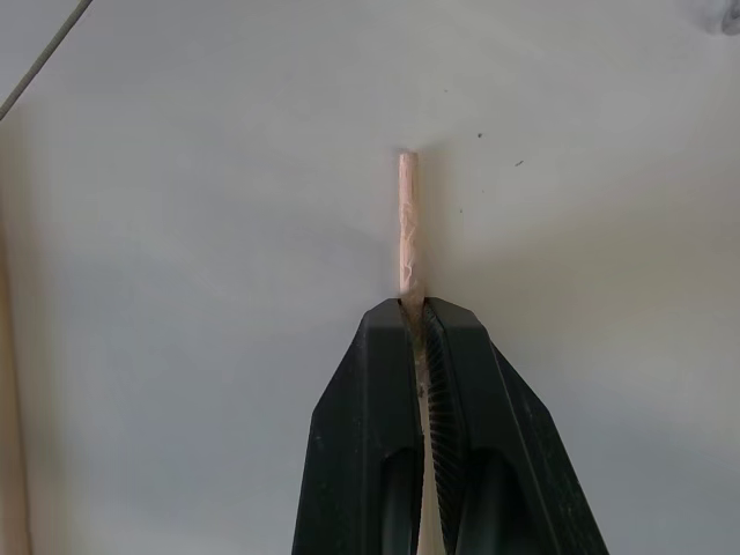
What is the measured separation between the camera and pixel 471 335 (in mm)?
78

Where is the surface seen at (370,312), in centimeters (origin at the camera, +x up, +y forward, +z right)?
(-0.7, 9.1, 0.0)

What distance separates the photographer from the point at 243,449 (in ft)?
0.333

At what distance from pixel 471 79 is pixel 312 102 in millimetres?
36

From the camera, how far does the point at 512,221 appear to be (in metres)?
0.101

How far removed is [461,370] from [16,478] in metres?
0.107

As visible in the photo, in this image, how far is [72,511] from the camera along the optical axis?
10.5cm

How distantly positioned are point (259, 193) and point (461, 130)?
4.7 cm

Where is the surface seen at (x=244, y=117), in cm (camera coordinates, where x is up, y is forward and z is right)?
(3.6, 10.1, -2.8)

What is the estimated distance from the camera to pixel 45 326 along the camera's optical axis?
103mm

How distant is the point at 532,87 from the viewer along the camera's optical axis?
0.102 meters

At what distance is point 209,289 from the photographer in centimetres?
10.1

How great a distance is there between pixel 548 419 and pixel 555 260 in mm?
46

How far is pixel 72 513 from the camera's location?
0.343 feet

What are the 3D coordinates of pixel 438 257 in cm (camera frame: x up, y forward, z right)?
(0.5, 10.1, 1.5)

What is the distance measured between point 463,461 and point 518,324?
47 millimetres

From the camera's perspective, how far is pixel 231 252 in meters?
0.101

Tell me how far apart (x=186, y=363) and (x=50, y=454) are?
0.130ft
